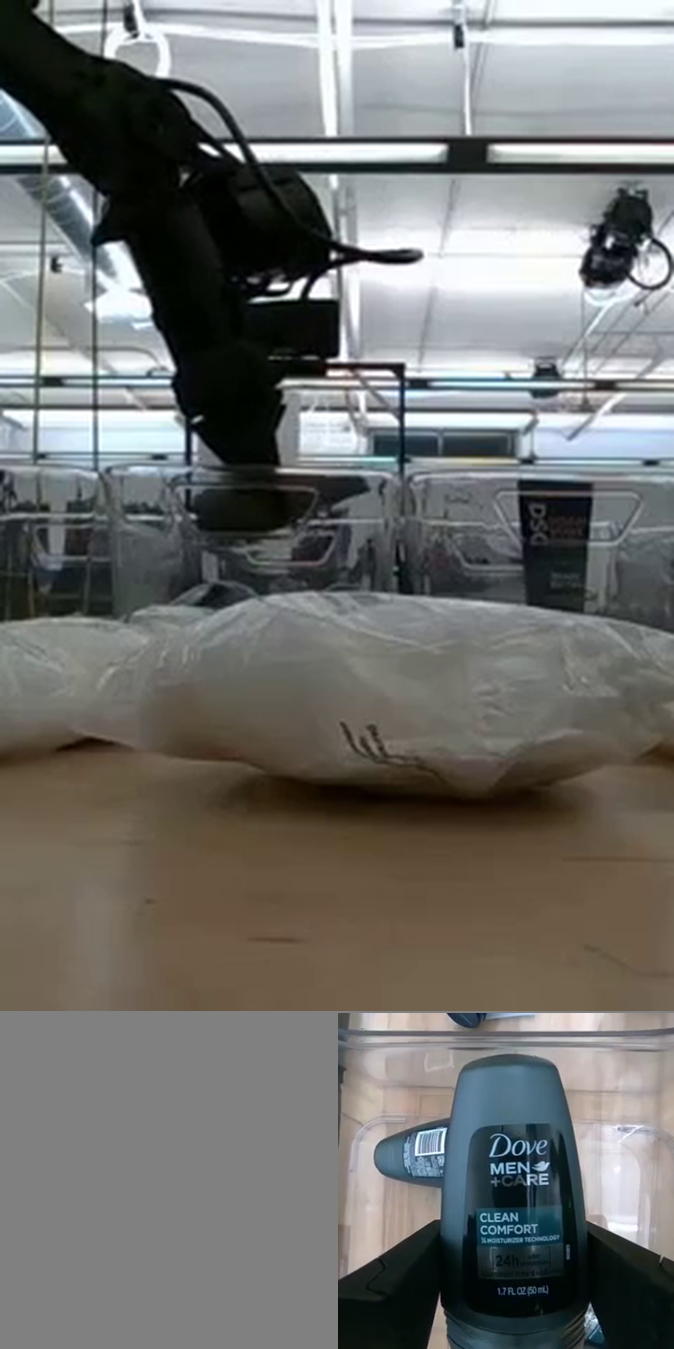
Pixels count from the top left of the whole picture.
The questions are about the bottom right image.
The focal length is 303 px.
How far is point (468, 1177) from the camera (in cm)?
8.3
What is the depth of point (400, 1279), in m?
0.066
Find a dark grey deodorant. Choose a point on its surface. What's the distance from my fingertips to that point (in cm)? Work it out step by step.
Where the fingertips would meet: pixel (512, 1236), depth ≈ 11.0 cm
Dark grey deodorant: pixel (518, 1201), depth ≈ 8.0 cm
Ahead = object depth − fingertip depth = 8.0 − 11.0 = -3.0 cm
Right of the fingertips ≈ -0.1 cm
Down from the fingertips ≈ -1.5 cm
Total distance = √(ahead² + right² + down²) = √((-3.0)² + (-0.1)² + (-1.5)²) = 3.4 cm
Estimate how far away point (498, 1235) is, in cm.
8.0
